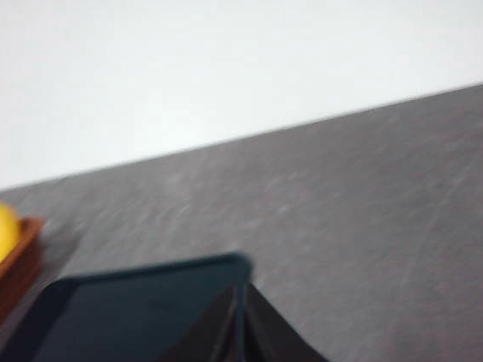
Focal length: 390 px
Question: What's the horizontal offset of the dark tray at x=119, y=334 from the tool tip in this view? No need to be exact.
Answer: Approximately 12 centimeters to the left.

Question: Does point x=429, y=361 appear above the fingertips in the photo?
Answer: No.

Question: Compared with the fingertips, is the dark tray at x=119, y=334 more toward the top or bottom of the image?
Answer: The dark tray at x=119, y=334 is closer to the bottom edge than the fingertips.

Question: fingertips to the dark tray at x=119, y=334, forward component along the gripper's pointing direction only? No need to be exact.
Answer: It's 22 centimeters.

